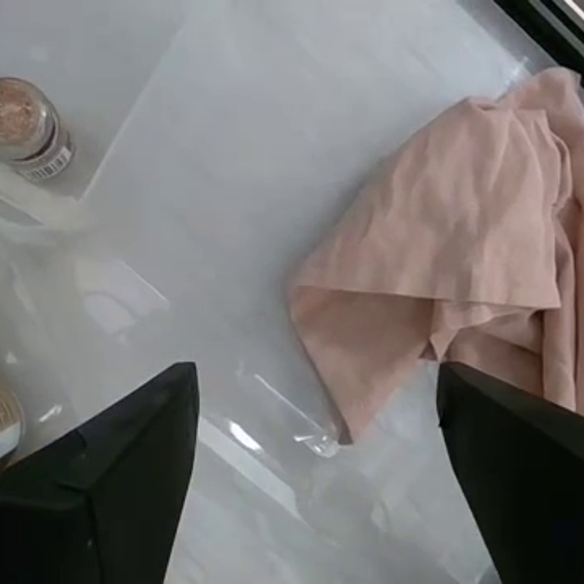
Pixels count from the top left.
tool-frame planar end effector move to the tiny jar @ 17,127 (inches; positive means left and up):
5.2, 1.7
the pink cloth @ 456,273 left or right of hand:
right
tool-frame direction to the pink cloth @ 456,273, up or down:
down
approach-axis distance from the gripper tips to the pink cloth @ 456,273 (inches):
6.6
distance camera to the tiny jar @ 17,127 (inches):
9.7
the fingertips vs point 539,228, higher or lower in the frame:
lower
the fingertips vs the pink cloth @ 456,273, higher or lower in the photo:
lower
